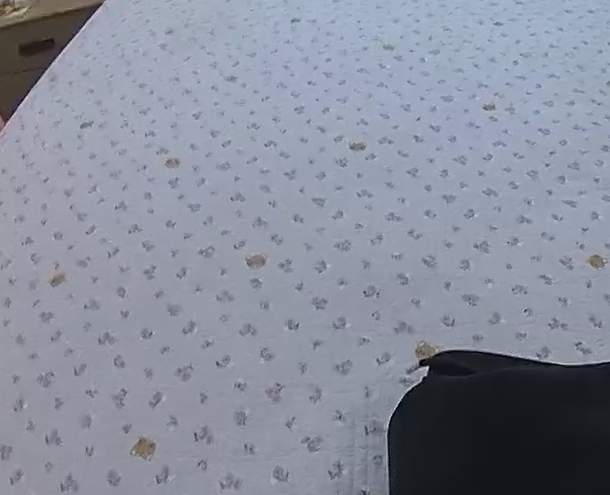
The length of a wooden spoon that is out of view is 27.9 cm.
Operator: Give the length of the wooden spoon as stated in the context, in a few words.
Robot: 27.9 cm
Operator: Estimate the distance between the camera and the surface at (404, 21). Use a full sentence.
Robot: Seen from the camera, the surface at (404, 21) lies at a depth of 113.8 centimeters.
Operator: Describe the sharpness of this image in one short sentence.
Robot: The image is somewhat soft and grainy, with fine details blurred.
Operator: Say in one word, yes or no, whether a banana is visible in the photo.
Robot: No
Operator: If you stretched a string from the surface at (212, 295) straight to the bed at (435, 174), how long would it be? Use a full sentence.
Robot: As the crow flies, the surface at (212, 295) to the bed at (435, 174) is 30.1 centimeters.
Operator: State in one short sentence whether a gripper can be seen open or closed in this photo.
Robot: No gripper can be clearly made out, so whether it is open or closed can't be told.
